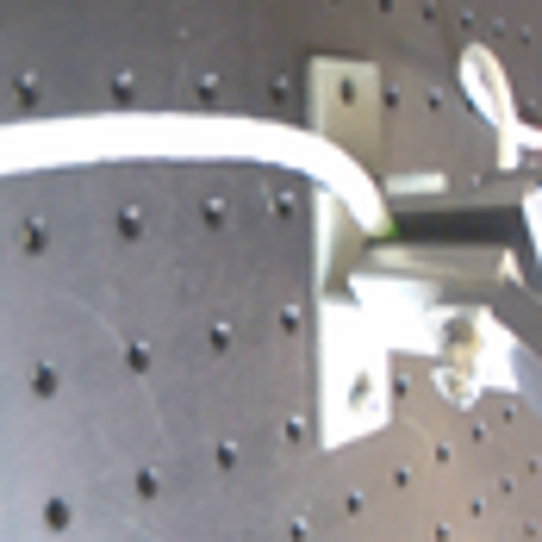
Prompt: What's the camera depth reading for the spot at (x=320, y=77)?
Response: 18.6 cm.

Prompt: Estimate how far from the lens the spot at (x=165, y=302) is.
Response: 15.8 cm.

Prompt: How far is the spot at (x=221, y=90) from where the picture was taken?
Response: 16.7 cm.

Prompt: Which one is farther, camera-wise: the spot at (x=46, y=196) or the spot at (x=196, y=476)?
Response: The spot at (x=196, y=476).

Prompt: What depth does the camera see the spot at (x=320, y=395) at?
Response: 19.2 cm.

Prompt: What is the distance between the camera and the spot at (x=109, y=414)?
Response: 14.8 cm.

